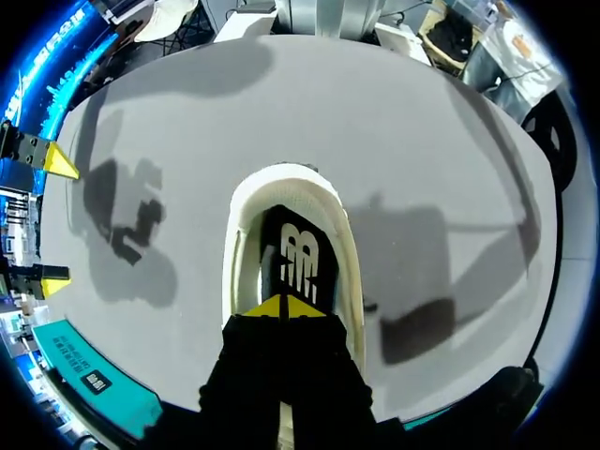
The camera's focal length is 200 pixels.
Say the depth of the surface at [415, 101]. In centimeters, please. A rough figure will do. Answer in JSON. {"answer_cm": 19}
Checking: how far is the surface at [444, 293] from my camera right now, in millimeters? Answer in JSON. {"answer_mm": 176}
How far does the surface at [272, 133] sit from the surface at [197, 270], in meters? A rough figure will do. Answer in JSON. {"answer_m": 0.17}
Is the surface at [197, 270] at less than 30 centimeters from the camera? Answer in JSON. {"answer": true}
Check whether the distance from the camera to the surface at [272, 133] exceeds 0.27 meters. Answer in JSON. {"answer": false}
